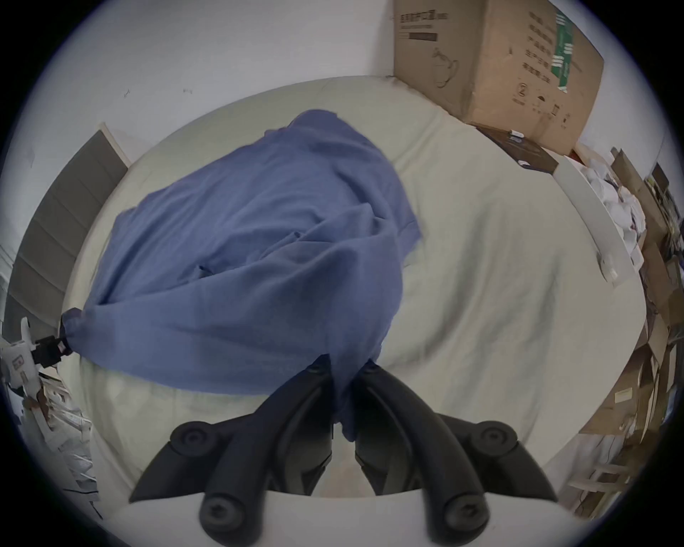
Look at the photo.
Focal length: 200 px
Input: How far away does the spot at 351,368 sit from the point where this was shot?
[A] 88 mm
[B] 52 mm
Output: [A]
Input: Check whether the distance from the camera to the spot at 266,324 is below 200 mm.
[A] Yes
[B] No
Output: [A]
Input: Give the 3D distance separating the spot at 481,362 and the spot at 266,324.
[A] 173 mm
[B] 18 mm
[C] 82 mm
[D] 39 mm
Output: [A]
